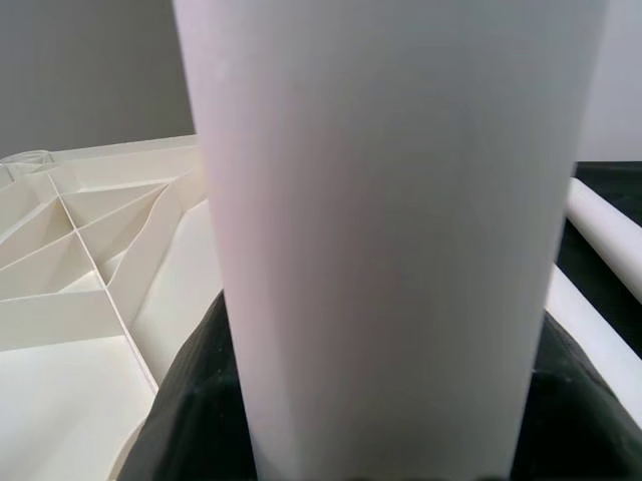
Query: How far is the leg seen at column 391, row 230 from where the picture was taken?
1. 5.0 centimeters
2. 7.1 centimeters
3. 10.1 centimeters
Result: 1
Query: Between the surface at column 367, row 80 and the leg seen at column 391, row 230, what's the distance?
Result: 1.8 centimeters.
Query: The surface at column 552, row 409 — depth?
1. 6.1 centimeters
2. 3.6 centimeters
Result: 1
Query: What's the camera's distance to the surface at column 534, row 166?
1. 3.0 centimeters
2. 5.0 centimeters
Result: 2
Query: How far does the camera sit from the surface at column 319, row 205?
1. 19.3 centimeters
2. 9.8 centimeters
3. 5.0 centimeters
Result: 3
Query: Camera distance of the surface at column 569, row 72?
1. 4.6 centimeters
2. 2.9 centimeters
Result: 1
